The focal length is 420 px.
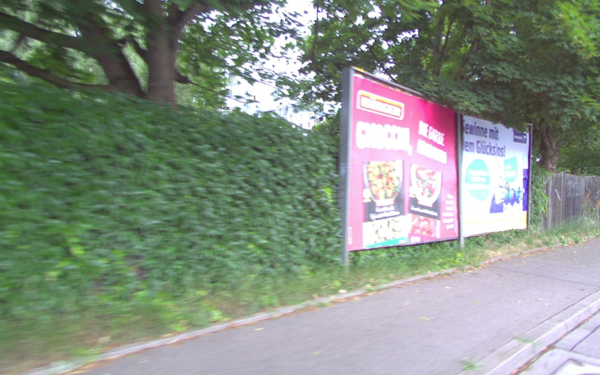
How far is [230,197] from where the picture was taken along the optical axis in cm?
504

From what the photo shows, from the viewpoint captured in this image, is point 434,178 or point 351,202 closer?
point 351,202

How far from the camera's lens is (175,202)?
4.47 metres

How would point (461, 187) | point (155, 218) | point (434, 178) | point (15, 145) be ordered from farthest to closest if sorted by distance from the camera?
point (461, 187)
point (434, 178)
point (155, 218)
point (15, 145)

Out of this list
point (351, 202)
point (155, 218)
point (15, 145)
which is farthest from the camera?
point (351, 202)

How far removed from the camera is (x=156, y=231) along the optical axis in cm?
429

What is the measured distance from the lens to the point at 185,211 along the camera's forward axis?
448 centimetres

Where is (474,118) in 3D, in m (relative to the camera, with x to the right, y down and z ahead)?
(3.81, -1.46, 9.50)

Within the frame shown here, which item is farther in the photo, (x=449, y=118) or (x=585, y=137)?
(x=585, y=137)

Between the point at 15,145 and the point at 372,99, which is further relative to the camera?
the point at 372,99

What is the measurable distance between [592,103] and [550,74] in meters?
0.85

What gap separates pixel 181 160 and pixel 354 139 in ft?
9.28

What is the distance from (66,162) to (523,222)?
10.9 m

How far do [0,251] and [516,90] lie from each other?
326 inches

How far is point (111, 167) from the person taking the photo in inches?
160

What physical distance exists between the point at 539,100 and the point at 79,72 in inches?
303

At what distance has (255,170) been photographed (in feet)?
17.8

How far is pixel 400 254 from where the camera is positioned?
291 inches

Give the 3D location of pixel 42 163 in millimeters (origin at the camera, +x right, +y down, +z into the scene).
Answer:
(-2242, -200, 3557)

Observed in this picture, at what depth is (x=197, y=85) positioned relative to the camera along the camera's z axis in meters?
5.97

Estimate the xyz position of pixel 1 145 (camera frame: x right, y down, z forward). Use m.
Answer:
(-2.44, -0.33, 3.32)

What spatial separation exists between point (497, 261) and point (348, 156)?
387 centimetres

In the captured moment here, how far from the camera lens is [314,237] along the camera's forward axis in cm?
599
